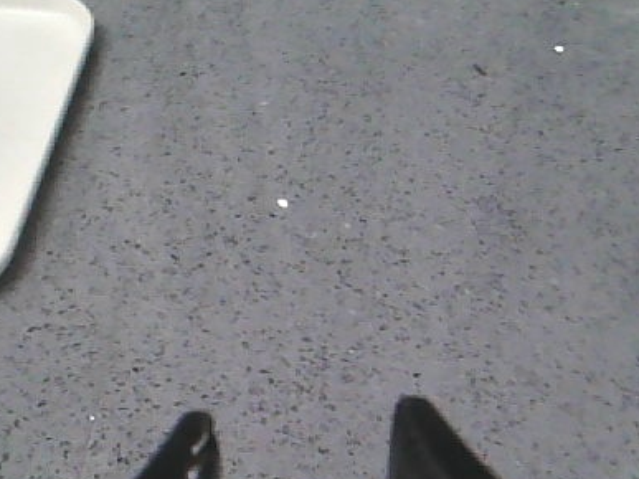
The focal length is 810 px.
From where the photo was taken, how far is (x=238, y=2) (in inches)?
18.82

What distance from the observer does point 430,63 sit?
44.9 centimetres

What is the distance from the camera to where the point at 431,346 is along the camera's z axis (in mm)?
321

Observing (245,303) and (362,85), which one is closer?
(245,303)

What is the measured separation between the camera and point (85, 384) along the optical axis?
0.979 feet

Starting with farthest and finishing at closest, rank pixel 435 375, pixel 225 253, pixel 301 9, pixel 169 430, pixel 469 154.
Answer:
1. pixel 301 9
2. pixel 469 154
3. pixel 225 253
4. pixel 435 375
5. pixel 169 430

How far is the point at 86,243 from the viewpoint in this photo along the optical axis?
344mm

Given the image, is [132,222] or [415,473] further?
[132,222]

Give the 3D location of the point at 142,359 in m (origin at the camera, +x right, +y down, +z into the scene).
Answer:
(-0.067, 0.045, 0.307)

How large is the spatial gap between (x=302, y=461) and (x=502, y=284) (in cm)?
11.8

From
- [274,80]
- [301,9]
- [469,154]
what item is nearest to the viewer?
[469,154]

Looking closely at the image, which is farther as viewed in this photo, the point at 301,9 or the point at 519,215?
the point at 301,9

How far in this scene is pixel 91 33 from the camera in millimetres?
424

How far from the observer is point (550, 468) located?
11.38 inches

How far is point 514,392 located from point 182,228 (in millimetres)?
154

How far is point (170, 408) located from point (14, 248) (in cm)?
9.6

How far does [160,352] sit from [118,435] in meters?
0.037

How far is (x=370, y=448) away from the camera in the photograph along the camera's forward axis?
28.9 centimetres

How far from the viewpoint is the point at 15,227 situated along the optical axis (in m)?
0.330

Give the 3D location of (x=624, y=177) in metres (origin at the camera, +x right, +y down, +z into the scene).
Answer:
(0.146, -0.030, 0.395)

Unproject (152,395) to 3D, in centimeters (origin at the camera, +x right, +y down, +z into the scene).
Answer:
(-6.1, 5.7, 29.7)

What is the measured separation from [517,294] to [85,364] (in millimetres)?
176

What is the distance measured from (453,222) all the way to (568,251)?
5.1 cm
